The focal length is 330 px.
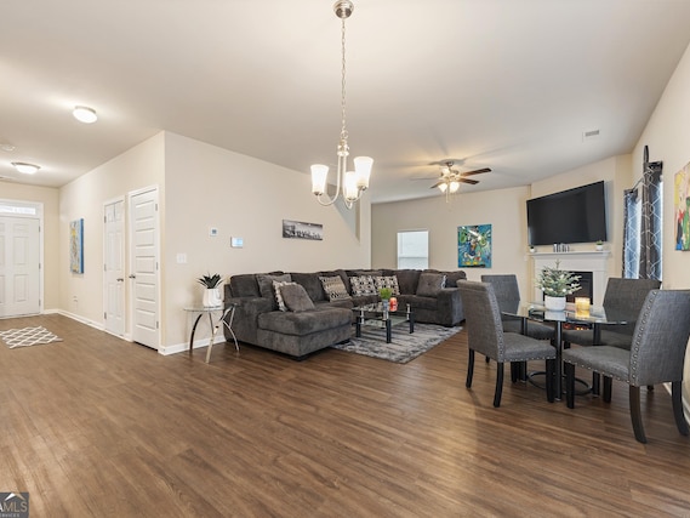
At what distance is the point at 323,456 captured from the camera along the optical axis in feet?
6.19

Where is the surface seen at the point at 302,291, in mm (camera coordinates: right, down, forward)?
(-568, 435, 4311)

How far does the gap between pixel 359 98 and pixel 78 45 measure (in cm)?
226

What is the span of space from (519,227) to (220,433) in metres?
7.11

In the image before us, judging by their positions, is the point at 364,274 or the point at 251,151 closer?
the point at 251,151

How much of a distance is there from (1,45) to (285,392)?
3.41 metres

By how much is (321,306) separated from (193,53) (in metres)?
3.27

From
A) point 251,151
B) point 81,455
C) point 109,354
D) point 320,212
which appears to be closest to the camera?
point 81,455

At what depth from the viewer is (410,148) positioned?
4.62m

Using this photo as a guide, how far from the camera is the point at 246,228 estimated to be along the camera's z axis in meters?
4.92

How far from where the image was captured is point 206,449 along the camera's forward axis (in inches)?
76.9

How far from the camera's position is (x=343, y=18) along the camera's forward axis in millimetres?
2092

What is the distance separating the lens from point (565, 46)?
243 centimetres

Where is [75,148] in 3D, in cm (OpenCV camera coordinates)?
(-377, -154, 449)

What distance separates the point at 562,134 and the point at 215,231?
473 centimetres

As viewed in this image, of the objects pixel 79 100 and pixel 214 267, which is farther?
pixel 214 267

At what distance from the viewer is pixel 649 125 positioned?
12.5 ft

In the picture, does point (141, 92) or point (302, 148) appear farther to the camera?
point (302, 148)

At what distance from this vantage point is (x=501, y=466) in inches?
71.4

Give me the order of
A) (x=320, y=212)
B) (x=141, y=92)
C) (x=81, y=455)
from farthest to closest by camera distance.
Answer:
1. (x=320, y=212)
2. (x=141, y=92)
3. (x=81, y=455)

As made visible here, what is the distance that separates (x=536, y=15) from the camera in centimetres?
211

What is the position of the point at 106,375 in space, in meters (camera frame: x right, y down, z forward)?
(-2.38, 1.16, 3.19)

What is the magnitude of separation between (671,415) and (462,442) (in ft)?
5.53
